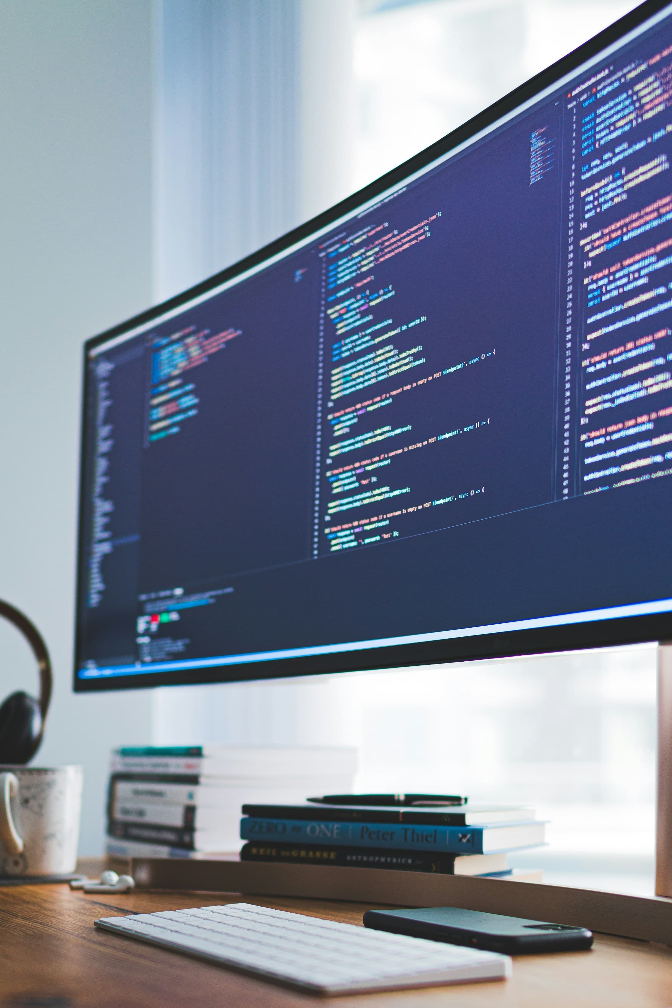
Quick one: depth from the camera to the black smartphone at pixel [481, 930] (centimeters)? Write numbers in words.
ninety-six centimetres
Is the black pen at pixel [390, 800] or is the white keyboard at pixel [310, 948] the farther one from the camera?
the black pen
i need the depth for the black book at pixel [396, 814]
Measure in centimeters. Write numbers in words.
one hundred eighteen centimetres
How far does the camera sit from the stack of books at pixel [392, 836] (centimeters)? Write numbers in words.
one hundred eighteen centimetres
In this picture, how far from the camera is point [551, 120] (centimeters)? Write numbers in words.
one hundred fifteen centimetres
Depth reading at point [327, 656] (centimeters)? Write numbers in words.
one hundred twenty-nine centimetres
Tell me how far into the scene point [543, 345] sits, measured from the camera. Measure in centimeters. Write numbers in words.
one hundred twelve centimetres
